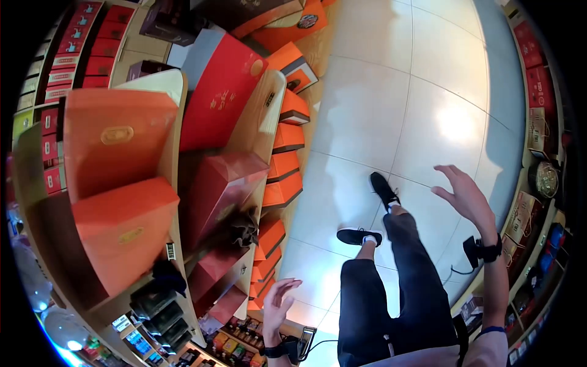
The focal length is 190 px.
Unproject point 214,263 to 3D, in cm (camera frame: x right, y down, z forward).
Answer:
(-27.6, 28.0, 59.4)

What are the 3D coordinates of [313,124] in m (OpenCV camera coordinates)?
(0.117, -0.318, 0.946)

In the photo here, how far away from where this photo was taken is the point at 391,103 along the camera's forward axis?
2.697ft

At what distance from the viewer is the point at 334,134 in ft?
3.195

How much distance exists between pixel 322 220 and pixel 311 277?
1.533ft

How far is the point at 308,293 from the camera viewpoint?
4.226 ft

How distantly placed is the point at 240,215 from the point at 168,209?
1.219 ft

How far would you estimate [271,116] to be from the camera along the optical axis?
61.1cm

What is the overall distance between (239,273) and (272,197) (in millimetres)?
434

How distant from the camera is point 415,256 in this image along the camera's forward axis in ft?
1.290

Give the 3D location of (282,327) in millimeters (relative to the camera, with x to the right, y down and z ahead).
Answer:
(-86, 1442, 1511)

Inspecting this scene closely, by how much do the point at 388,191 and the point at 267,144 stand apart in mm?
651

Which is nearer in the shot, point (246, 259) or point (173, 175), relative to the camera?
point (173, 175)

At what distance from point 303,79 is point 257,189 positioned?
21.66 inches

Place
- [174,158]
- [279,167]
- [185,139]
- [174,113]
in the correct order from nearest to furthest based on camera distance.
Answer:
[174,113] → [174,158] → [185,139] → [279,167]

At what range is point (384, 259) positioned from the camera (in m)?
1.006

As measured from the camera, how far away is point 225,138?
26.65 inches

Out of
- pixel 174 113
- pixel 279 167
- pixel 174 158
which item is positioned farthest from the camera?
pixel 279 167

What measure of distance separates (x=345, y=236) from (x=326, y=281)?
462mm

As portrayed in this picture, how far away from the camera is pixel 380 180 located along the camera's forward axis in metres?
0.909

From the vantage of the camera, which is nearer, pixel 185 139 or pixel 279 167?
pixel 185 139

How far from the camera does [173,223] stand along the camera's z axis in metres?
0.371

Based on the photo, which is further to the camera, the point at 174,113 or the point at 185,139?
the point at 185,139
